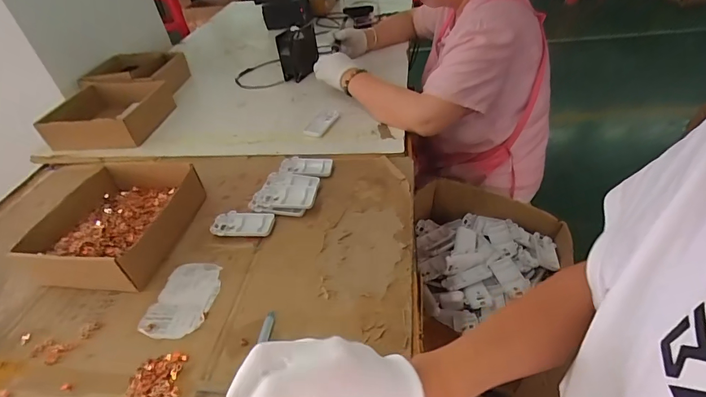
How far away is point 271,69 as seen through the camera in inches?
41.18

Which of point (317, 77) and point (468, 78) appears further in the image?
point (317, 77)

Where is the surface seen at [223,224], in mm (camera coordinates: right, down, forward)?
(-204, 41, 646)

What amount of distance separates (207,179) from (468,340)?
0.549m

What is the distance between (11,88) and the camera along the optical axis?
95.5 cm

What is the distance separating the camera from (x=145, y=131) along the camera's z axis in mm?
862

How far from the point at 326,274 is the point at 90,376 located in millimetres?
295

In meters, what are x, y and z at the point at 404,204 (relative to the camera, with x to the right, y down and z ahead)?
(0.085, 0.009, 0.646)

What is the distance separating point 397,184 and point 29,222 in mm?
630

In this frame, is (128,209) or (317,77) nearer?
(128,209)

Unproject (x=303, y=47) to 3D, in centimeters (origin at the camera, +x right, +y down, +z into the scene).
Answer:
(-11.8, -36.8, 97.3)

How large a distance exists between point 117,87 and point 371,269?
77.8cm

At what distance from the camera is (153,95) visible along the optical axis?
35.22 inches

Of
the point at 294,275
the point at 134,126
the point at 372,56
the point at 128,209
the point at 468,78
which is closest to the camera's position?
the point at 294,275

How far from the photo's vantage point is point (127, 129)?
81.5cm

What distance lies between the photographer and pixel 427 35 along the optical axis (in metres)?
1.153

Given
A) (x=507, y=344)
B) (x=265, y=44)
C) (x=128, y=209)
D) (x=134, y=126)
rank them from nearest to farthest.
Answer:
(x=507, y=344), (x=128, y=209), (x=134, y=126), (x=265, y=44)

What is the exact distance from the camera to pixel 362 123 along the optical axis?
812 millimetres

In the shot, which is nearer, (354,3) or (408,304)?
(408,304)

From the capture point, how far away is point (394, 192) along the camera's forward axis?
0.674 meters

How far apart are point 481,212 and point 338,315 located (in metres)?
0.495

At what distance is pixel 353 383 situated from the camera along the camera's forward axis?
265mm

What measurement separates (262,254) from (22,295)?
13.28 inches
